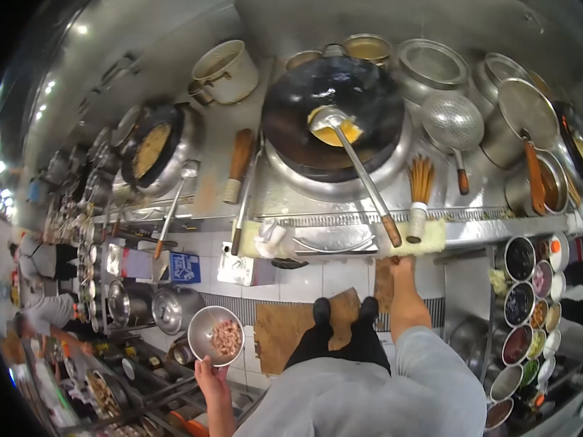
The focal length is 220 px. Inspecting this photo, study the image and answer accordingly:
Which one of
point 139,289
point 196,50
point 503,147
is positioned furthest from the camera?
point 139,289

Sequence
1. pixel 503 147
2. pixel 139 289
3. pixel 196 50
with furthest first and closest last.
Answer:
pixel 139 289, pixel 196 50, pixel 503 147

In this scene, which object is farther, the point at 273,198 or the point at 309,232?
the point at 273,198

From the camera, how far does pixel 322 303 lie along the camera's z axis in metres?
1.439

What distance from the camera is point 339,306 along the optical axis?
137.6cm

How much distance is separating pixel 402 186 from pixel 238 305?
1.515 m

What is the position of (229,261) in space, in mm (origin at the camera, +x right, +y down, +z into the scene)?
(-374, 253, 1295)

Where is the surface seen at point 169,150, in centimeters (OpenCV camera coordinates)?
(-63.9, -34.4, 99.6)

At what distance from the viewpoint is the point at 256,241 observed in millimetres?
705

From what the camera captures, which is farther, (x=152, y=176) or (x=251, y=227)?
(x=152, y=176)

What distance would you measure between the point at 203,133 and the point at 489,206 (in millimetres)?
1362

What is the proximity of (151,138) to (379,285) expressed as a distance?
66.91 inches

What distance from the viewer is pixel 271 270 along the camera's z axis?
1.476 m

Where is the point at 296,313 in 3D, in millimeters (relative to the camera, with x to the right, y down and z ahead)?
(23, 673, 1495)

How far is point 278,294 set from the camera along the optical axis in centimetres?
157.3

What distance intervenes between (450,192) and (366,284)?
0.945 m

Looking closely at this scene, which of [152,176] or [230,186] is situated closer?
[230,186]

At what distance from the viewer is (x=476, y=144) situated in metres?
0.607

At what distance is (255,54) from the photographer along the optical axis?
100.6 cm

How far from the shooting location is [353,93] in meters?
0.673

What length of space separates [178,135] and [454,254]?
1565 mm

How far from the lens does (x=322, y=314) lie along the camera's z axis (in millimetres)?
1397

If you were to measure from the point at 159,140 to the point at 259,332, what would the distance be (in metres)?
1.487
